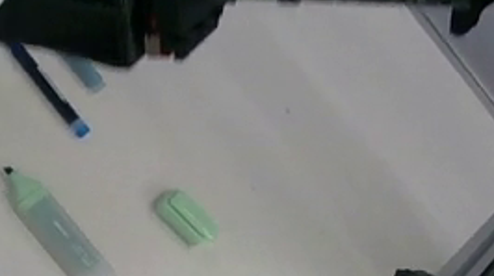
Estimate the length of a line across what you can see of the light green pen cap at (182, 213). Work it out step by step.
Real size: about 4.6 cm
Edge pixels: (163, 194), (210, 241)
Size in pixels = sqrt((210 - 163)^2 + (241 - 194)^2) = 66 px
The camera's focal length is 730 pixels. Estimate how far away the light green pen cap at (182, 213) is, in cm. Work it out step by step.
Depth = focal length * real size / size in pixels = 730 * 4.6 / 66 = 50.9 cm
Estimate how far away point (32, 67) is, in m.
0.505
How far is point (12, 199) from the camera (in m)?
0.462
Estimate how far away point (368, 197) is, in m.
0.616
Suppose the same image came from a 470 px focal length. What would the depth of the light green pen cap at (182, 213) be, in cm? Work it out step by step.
Depth = focal length * real size / size in pixels = 470 * 4.6 / 66 = 32.8 cm
